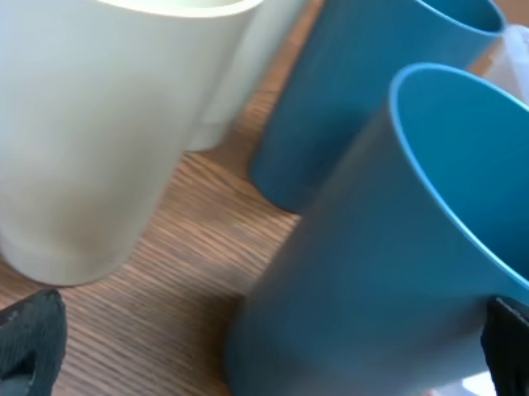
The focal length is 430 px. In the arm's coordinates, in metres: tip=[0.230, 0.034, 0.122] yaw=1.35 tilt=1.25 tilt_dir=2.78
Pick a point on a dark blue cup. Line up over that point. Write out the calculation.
Dark blue cup: pixel (405, 15)
Where the gripper would land: below the picture
Gap right in the picture ≈ 0.052 m
Gap up in the picture ≈ 0.139 m
Picture right, in the arm's axes = (cos(yaw), sin(yaw)) = (cos(1.35), sin(1.35)) = (0.219, 0.976)
Picture up, in the arm's axes = (-sin(yaw), cos(yaw)) = (-0.976, 0.219)
Move = gap right × picture right + gap up × picture up = 0.052 × (0.219, 0.976) + 0.139 × (-0.976, 0.219) = (-0.124, 0.081) m
New position = tip + move = (0.230, 0.034) + (-0.124, 0.081) = (0.106, 0.115) m
Distance to move = √((-0.124)² + 0.081²) = 0.148 m
Already lined up (within 0.02 m)? 0.148 ≥ 0.02, so no
